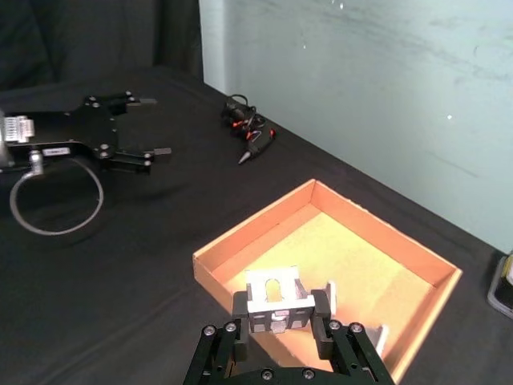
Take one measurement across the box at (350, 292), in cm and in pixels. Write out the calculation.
Real span ≈ 20.2 cm
Edges: (238, 225), (425, 337)
Span in pixels = sqrt((425 - 238)^2 + (337 - 225)^2) = 218 px
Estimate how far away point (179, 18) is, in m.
0.869
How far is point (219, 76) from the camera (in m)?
1.126
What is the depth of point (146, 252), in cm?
35.5
